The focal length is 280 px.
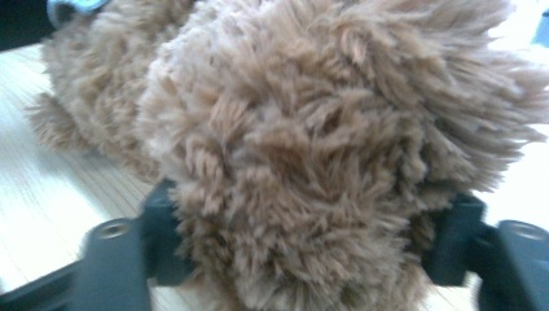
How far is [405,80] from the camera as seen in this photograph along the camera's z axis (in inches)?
2.43

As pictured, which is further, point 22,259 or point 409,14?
point 22,259

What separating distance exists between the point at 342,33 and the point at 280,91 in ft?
0.063

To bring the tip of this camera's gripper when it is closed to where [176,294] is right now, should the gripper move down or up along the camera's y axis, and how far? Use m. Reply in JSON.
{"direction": "down", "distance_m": 0.050}

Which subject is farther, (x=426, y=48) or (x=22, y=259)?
(x=22, y=259)

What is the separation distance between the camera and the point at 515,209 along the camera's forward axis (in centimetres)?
15.9

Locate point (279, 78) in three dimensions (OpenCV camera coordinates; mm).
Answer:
(1, -18, 65)

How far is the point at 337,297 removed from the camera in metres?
0.068

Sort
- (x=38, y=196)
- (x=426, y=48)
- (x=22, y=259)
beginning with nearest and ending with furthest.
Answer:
(x=426, y=48)
(x=22, y=259)
(x=38, y=196)

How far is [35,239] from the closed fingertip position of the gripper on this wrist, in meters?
0.153

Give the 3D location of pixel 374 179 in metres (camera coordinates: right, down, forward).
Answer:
(0.024, 0.005, 0.066)

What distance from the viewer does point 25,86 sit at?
0.313 meters

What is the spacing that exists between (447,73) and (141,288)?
2.94 inches

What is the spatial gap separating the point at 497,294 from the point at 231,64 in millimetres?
80

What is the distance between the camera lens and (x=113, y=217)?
166mm

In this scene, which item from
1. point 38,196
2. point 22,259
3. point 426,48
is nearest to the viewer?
point 426,48

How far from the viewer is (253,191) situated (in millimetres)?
65

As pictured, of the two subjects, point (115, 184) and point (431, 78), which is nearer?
point (431, 78)

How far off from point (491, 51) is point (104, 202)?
0.198 meters

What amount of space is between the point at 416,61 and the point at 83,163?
22.5 cm

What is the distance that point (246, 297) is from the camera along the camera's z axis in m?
0.069

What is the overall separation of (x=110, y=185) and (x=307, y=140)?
170 millimetres

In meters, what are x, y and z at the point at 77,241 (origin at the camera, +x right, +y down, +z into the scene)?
(-0.108, 0.047, 0.153)

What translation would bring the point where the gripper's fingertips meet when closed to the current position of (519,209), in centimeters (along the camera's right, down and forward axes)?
(13.1, 2.2, 4.6)

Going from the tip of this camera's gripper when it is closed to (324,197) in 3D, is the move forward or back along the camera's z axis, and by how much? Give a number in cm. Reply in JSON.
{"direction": "back", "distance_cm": 4.7}

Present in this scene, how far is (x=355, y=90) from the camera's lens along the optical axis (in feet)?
0.207

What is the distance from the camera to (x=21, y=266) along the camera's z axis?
0.471 feet
